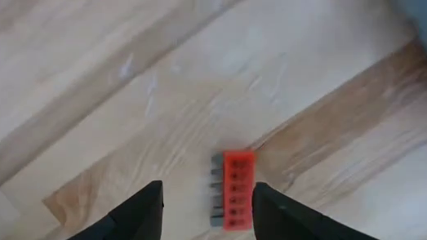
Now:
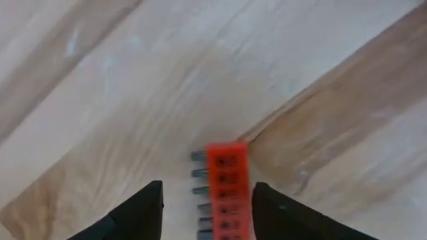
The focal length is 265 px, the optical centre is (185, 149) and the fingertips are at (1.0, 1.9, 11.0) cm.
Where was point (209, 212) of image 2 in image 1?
[221, 202]
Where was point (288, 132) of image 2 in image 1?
[283, 145]
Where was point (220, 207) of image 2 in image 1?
[230, 198]
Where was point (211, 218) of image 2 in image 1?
[223, 206]
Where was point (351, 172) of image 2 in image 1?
[324, 176]
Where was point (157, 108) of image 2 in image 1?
[187, 120]
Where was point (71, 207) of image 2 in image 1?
[109, 196]
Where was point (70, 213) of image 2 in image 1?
[107, 201]
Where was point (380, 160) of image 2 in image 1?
[345, 168]
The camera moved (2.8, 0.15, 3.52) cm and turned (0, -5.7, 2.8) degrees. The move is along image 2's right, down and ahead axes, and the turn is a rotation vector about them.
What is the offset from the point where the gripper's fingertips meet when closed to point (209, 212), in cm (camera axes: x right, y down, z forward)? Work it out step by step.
Same point in image 1: (221, 202)
Lens distortion: small
Without the rotation = (221, 202) rotated by (0, 5.7, -2.8) degrees = (251, 201)
Disparity in x = 251 − 209 = 42 px
Pixels from centre = 251 − 185 = 66 px
Depth = (focal length × move right − pixels from centre × move ahead) ÷ disparity = (265 × 2.8 − 66 × 3.52) ÷ 42 = (742 − 232.32) ÷ 42 = 509.68 ÷ 42 = 12.1 cm
Right of the camera = (x − centre x) × depth ÷ focal length = (209 − 185) × 12.1 ÷ 265 = 1.1 cm
Down from the camera = (y − centre y) × depth ÷ focal length = (212 − 149) × 12.1 ÷ 265 = 2.9 cm
From the fingertips = (right, down, depth) − fingertips = (1.1, 2.9, 12.1) − (1.0, 1.9, 11.0) = (0.1, 1.0, 1.1) cm
Would closing now pinch that exact spot? maybe
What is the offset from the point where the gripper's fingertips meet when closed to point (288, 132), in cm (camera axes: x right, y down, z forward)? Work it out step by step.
Same point in image 1: (283, 145)
Lens distortion: small
Without the rotation = (283, 145) rotated by (0, 5.7, -2.8) degrees = (314, 139)
Disparity in x = 314 − 288 = 26 px
Pixels from centre = 314 − 185 = 129 px
Depth = (focal length × move right − pixels from centre × move ahead) ÷ disparity = (265 × 2.8 − 129 × 3.52) ÷ 26 = (742 − 454.08) ÷ 26 = 287.92 ÷ 26 = 11.1 cm
Right of the camera = (x − centre x) × depth ÷ focal length = (288 − 185) × 11.1 ÷ 265 = 4.3 cm
Down from the camera = (y − centre y) × depth ÷ focal length = (132 − 149) × 11.1 ÷ 265 = -0.7 cm
From the fingertips = (right, down, depth) − fingertips = (4.3, -0.7, 11.1) − (1.0, 1.9, 11.0) = (3.3, -2.6, 0.1) cm
Would closing now pinch that exact spot? no
